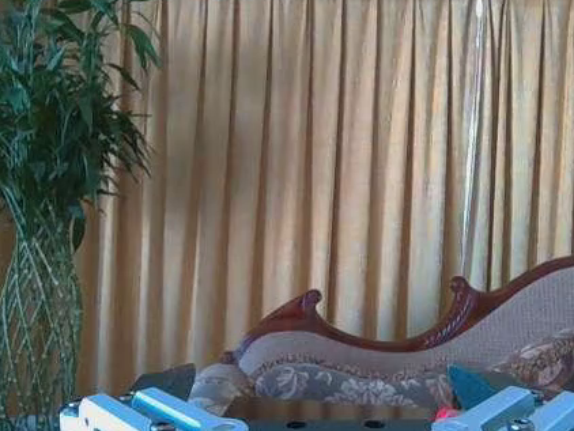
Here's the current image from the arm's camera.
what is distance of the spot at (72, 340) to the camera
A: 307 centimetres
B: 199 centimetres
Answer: B
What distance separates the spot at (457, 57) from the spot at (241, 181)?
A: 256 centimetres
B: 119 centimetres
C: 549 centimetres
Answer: B
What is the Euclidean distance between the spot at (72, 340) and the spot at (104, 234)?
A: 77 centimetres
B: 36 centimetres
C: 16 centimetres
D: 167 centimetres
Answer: A
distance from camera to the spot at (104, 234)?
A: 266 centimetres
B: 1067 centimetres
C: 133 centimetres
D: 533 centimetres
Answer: A
